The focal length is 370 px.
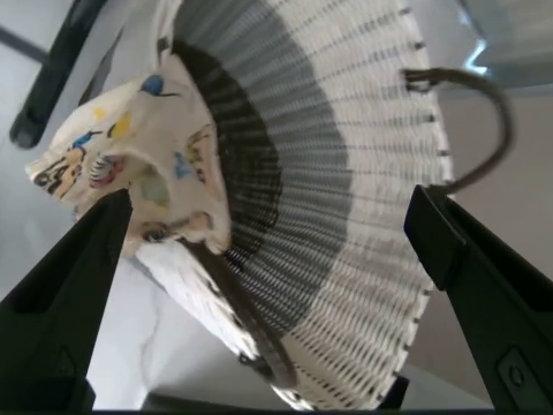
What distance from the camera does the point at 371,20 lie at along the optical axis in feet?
1.260

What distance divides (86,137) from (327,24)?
1.048ft

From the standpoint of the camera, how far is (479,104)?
43.73 inches

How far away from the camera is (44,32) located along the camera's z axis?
1.768 ft

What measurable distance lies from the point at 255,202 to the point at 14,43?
0.451 meters

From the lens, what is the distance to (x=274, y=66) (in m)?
0.512

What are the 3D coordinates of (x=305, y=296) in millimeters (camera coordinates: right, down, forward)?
(41, 131, 552)

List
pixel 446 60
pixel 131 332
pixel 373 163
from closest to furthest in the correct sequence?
pixel 373 163, pixel 131 332, pixel 446 60

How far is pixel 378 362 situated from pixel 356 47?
36.2 cm

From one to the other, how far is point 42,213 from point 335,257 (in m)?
0.463

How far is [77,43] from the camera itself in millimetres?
553

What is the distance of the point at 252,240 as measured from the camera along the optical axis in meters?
0.669

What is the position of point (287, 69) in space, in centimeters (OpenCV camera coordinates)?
(1.4, -18.4, 50.3)

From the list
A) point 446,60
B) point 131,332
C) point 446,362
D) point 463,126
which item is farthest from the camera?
point 446,60

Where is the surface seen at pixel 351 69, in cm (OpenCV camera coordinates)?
(8.6, -15.9, 44.2)

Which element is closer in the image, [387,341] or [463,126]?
[387,341]

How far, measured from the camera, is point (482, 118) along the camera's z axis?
1.091 m

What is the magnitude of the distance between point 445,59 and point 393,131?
97.9cm

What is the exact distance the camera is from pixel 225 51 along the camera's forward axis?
53.2 cm

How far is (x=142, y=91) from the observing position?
0.643ft

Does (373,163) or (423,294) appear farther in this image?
(373,163)

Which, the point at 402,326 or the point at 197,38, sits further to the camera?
the point at 197,38

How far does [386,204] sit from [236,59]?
293mm
